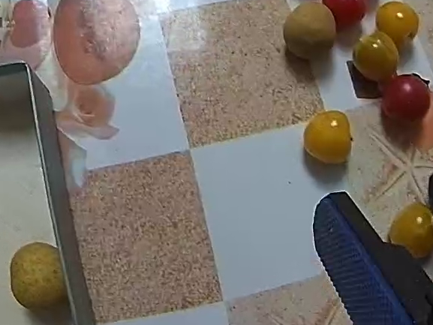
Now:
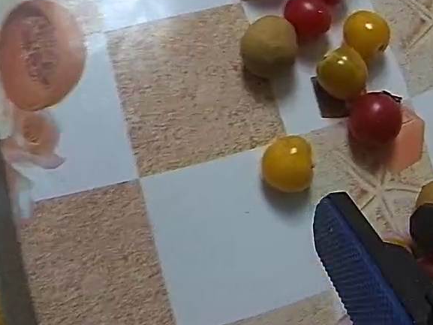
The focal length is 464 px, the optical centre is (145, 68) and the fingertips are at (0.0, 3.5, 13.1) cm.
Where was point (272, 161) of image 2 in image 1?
[314, 133]
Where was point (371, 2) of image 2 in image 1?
out of view
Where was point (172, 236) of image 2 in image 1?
[219, 204]
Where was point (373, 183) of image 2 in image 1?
[404, 160]
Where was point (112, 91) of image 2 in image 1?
[165, 67]
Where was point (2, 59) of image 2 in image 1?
[57, 37]
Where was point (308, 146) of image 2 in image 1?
[347, 121]
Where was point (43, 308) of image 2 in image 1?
[92, 275]
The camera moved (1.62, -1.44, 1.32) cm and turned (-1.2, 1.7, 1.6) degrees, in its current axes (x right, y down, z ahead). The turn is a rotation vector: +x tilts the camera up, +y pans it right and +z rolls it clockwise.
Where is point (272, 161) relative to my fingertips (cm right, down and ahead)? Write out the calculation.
Match in image 1: (314, 133)
Lens distortion: noticeable, but triangulation still works here
Without the rotation = (314, 133) rotated by (1.2, -1.7, -1.6) degrees = (300, 118)
Shift in y = 118 - 161 = -43 px
Pixels from centre = 118 - 68 = 50 px
Depth = (focal length · move down - pixels from centre · move ahead) / shift = (464 · (-1.44) - 50 · 1.32) / (-43) = (-668.16 - 66) / (-43) = -734.16 / (-43) = 17.1 cm
Right of the camera ≈ 4.9 cm
Down from the camera ≈ 3.5 cm
Offset = (right, down, depth) - fingertips = (4.9, 3.5, 17.1) - (0.0, 3.5, 13.1) = (4.9, 0.0, 4.0) cm
Between the fingers? no
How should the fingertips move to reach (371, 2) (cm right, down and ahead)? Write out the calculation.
Match in image 1: out of view, so can't triangulate
Depth ≈ 20.4 cm
Right of the camera ≈ 10.9 cm
Down from the camera ≈ -3.2 cm
Offset = (right, down, depth) - fingertips = (10.9, -3.2, 20.4) - (0.0, 3.5, 13.1) = (10.9, -6.7, 7.3) cm
Between the fingers? no
